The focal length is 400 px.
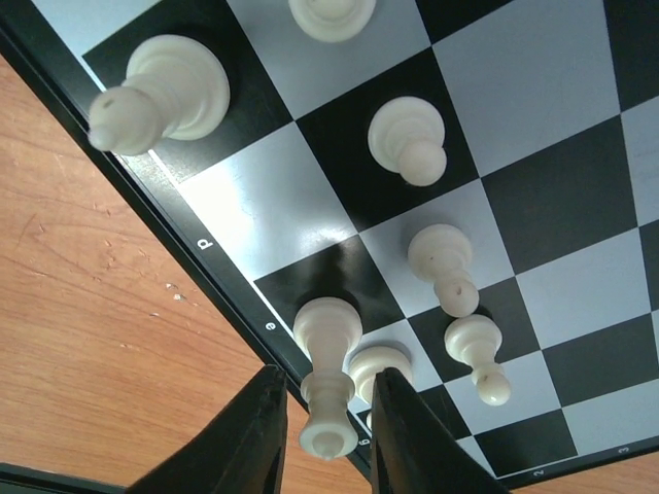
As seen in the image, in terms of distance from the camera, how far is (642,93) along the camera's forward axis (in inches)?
3.30

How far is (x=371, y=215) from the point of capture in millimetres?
98

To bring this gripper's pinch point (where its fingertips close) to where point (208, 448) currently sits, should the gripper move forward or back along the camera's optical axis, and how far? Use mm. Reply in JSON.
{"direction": "back", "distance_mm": 40}

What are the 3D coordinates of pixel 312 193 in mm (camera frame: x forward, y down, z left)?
(96, -12, 4)

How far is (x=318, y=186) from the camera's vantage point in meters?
0.095

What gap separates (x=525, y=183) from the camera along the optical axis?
94mm

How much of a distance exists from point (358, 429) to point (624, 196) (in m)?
0.108

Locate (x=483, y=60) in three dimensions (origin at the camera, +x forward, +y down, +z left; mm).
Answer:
(81, -37, -31)

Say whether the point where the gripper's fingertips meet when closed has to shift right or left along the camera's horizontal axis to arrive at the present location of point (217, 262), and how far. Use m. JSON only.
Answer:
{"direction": "left", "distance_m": 0.031}

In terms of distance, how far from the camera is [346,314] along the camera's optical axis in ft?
0.356

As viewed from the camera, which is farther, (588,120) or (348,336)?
(348,336)

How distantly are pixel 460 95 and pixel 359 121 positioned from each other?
0.022 m

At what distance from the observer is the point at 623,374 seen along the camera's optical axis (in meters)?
0.128

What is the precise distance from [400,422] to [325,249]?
0.049 meters

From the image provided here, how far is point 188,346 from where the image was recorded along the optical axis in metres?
0.143

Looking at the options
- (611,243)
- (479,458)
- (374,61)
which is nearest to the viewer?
(374,61)

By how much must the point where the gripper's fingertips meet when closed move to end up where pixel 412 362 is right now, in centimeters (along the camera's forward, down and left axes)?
(2.9, 0.4, -2.4)

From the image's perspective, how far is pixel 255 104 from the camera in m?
0.085

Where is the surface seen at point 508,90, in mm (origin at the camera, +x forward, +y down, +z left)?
(84, -32, -37)

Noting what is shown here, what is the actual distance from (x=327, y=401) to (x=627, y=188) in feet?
0.282

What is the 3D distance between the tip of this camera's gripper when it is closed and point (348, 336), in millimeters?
15

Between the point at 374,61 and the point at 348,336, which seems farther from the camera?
the point at 348,336

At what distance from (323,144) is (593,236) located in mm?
72

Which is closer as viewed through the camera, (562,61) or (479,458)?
(562,61)

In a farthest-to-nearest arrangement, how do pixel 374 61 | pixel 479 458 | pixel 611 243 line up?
pixel 479 458
pixel 611 243
pixel 374 61

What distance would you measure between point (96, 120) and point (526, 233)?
9.5 centimetres

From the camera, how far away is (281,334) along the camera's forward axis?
0.389 feet
